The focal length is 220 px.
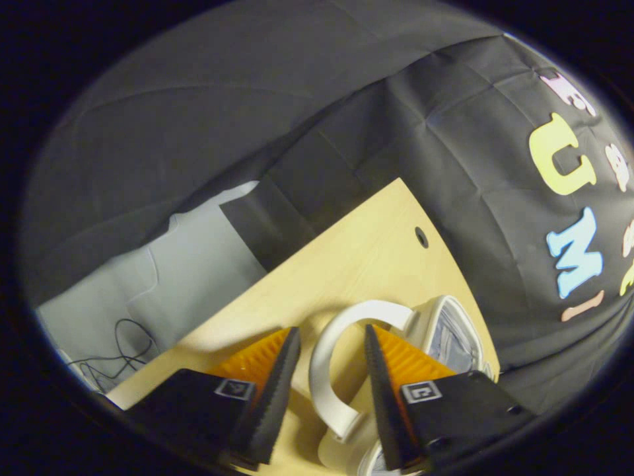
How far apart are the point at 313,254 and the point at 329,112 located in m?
0.87

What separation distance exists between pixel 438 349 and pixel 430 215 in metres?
0.68

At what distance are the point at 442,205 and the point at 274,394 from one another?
85.3 centimetres

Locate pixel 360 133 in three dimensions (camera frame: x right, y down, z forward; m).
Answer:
(0.170, -0.498, 0.769)

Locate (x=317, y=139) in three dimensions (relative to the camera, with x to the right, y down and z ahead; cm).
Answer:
(-0.4, -51.5, 87.5)

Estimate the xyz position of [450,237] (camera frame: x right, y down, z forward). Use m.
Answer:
(0.538, -0.008, 0.737)

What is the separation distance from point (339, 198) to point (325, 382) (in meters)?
0.89

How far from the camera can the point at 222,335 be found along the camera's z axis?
4.69 inches

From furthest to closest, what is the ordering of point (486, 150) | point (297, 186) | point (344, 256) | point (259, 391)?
point (297, 186), point (486, 150), point (344, 256), point (259, 391)

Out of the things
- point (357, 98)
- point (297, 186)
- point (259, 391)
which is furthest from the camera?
point (297, 186)

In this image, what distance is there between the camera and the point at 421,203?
0.76m

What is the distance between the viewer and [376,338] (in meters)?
0.11

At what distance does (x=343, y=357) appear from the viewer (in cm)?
16.4

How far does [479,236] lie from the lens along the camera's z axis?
0.66 m

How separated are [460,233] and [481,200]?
17.9 centimetres

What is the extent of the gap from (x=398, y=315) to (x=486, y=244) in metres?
0.77

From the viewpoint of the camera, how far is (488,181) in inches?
22.51

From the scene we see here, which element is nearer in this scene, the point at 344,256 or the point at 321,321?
the point at 321,321

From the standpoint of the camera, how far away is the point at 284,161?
1012 mm

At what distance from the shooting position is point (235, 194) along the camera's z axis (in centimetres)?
110.2

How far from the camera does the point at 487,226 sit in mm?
634

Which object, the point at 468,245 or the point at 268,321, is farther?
the point at 468,245

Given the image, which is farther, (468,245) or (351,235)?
(468,245)
